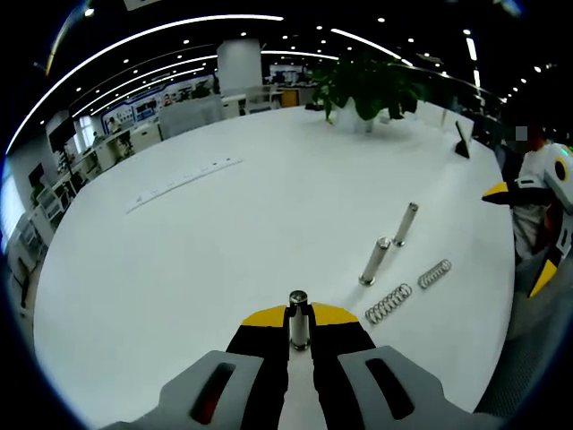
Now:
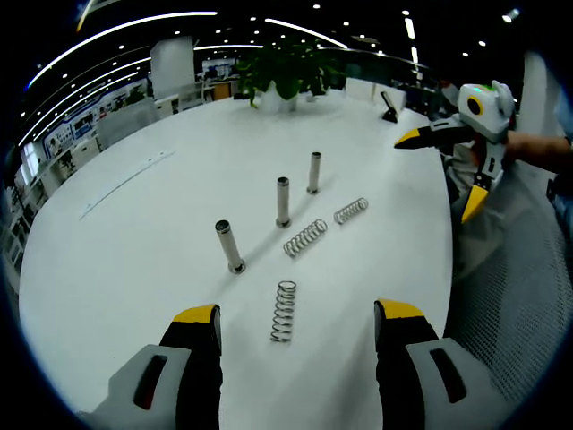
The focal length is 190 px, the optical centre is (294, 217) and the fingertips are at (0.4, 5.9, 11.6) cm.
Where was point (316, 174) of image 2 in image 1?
[407, 227]
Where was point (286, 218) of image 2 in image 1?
[372, 276]
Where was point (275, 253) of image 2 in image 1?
[355, 316]
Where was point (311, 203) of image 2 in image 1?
[395, 258]
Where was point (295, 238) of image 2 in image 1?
[379, 304]
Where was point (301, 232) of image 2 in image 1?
[385, 297]
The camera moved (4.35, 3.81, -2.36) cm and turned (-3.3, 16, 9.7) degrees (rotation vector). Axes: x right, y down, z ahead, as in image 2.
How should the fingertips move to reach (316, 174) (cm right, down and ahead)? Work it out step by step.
In image 1: (407, 227)
Lens distortion: significant, but it mostly cancels in the depth
Corrected for the turn = (407, 227) rotated by (3.3, -16, -9.7) degrees = (343, 203)
Parallax in y = 203 - 174 = 29 px
Pixels from centre = 203 - 217 = -14 px
Depth = (focal length * move down - pixels from centre * move ahead) / parallax = (190 * 3.81 - (-14) * (-2.36)) / 29 = (723.9 - 33.04) / 29 = 690.86 / 29 = 23.8 cm
Right of the camera: about 2.8 cm
Down from the camera: about -5.6 cm
Offset = (right, down, depth) - fingertips = (2.8, -5.6, 23.8) - (0.4, 5.9, 11.6) = (2.4, -11.5, 12.2) cm
Between the fingers? no
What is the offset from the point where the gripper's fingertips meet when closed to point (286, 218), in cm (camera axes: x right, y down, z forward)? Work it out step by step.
In image 1: (372, 276)
Lens distortion: too large to triangulate
Depth: about 21.3 cm
Right of the camera = (x - centre x) * depth / focal length = (286 - 294) * 21.3 / 190 = -0.9 cm
Down from the camera = (y - centre y) * depth / focal length = (218 - 217) * 21.3 / 190 = 0.1 cm
Offset = (right, down, depth) - fingertips = (-0.9, 0.1, 21.3) - (0.4, 5.9, 11.6) = (-1.3, -5.8, 9.7) cm
Between the fingers? no
